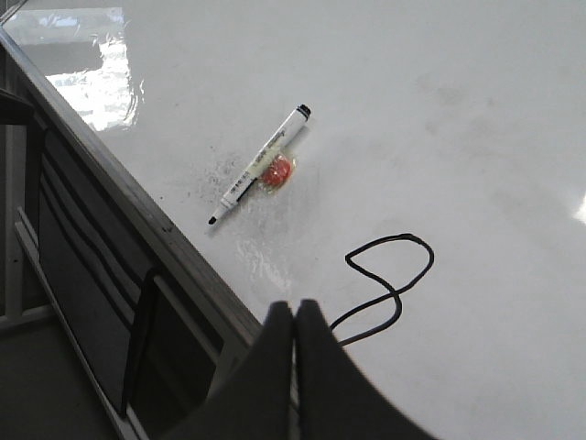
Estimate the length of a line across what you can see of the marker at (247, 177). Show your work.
Physical size ~ 14.2 cm
Edges: (209, 224), (307, 107)
Size in the image = sqrt((307 - 209)**2 + (224 - 107)**2) = 153 px
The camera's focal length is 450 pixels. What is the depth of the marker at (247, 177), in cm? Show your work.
Depth = focal length * physical size / size in the image = 450 * 14.2 / 153 = 41.8 cm
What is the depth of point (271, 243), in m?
0.394
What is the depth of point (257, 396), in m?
0.077
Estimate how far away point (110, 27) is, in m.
0.661
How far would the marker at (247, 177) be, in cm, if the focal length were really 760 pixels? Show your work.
Depth = focal length * physical size / size in the image = 760 * 14.2 / 153 = 70.5 cm
